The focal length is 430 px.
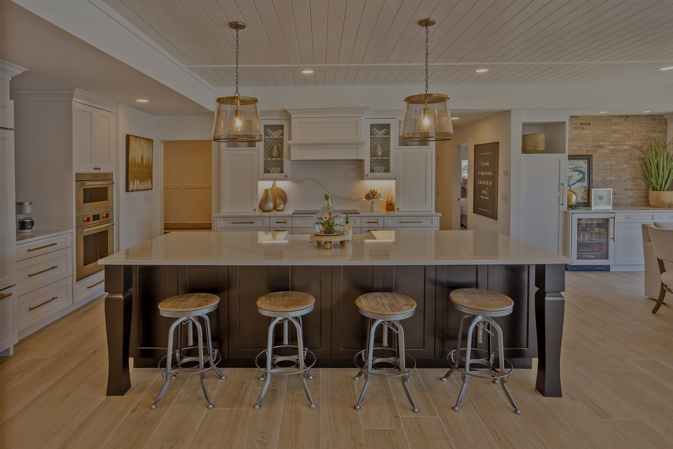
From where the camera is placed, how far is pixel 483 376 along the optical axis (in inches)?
101

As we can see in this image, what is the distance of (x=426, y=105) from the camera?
10.3 ft

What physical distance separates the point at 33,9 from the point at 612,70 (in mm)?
5631

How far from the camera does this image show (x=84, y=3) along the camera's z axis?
112 inches

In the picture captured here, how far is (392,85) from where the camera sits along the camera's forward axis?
575cm

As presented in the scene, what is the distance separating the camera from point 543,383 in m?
2.71

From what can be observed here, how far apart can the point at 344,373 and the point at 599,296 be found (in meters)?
3.58

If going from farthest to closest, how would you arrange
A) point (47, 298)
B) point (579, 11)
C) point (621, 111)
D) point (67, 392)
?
point (621, 111), point (47, 298), point (579, 11), point (67, 392)

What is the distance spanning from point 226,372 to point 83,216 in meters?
2.70

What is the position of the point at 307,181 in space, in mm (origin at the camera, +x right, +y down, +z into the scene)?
(-430, -638, 6375)

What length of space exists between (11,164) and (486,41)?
4.19 m

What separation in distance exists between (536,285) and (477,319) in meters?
0.57

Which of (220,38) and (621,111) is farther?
(621,111)

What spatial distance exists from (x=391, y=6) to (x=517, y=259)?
79.9 inches

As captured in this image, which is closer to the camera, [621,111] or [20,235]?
[20,235]

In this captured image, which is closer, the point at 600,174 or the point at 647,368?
the point at 647,368

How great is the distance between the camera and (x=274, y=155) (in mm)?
5906

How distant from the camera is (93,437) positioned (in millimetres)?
2254

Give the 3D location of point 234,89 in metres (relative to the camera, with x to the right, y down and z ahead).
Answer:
(-1.41, -1.86, 5.86)

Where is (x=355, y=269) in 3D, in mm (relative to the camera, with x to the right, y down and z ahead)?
(136, 322, 3037)

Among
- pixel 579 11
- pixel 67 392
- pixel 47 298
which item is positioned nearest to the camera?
pixel 67 392

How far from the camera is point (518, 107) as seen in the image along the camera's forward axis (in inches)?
233

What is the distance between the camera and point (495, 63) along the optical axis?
466 cm
